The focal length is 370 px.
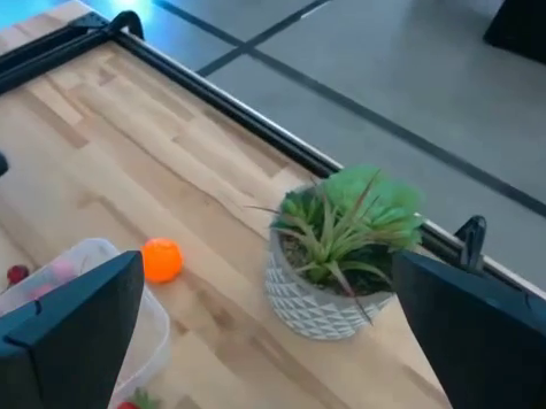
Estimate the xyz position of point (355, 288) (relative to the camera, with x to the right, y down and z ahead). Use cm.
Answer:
(6.9, 7.1, 32.0)

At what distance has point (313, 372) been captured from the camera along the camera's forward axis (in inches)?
15.57

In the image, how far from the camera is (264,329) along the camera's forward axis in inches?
16.39

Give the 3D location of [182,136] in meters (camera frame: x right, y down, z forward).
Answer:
(-0.142, -0.106, 0.573)

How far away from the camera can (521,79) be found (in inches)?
84.29

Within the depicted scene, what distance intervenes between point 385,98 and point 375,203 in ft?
5.942

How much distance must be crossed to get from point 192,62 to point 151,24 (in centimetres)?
47.2

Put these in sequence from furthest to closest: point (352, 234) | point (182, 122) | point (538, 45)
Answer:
point (538, 45) → point (182, 122) → point (352, 234)

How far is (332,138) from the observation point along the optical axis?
1.777 m

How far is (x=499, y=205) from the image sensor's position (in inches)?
64.43

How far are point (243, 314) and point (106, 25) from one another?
0.616m

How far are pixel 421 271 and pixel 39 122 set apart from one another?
2.108ft

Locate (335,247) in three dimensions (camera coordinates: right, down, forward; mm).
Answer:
(48, 34, 297)

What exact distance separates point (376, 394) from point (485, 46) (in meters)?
2.506

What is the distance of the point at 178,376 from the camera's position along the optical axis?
37.9 centimetres

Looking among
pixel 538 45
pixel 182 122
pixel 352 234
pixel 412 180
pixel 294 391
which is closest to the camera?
pixel 352 234

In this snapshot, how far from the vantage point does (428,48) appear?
225.4cm

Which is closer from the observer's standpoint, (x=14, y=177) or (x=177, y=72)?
(x=14, y=177)

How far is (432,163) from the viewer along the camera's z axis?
173.8cm

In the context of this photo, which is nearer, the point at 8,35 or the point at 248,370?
the point at 248,370

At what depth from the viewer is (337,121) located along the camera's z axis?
1845mm

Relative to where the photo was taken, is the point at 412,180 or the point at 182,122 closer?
the point at 182,122

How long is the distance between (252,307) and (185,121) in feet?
1.054
